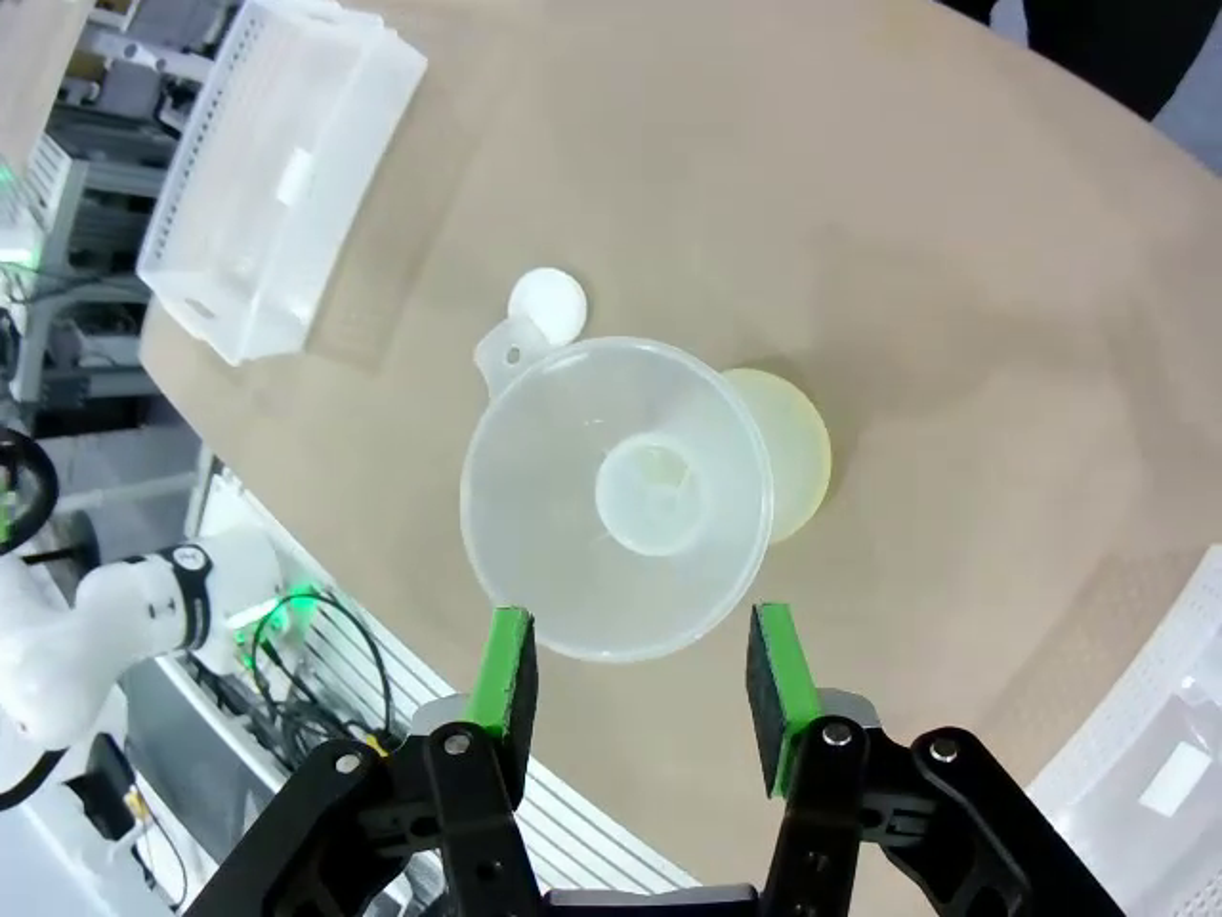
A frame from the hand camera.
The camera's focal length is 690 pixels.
To pick up the translucent funnel, how wide is it across, in cm? Answer in JSON. Answer: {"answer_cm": 10.0}
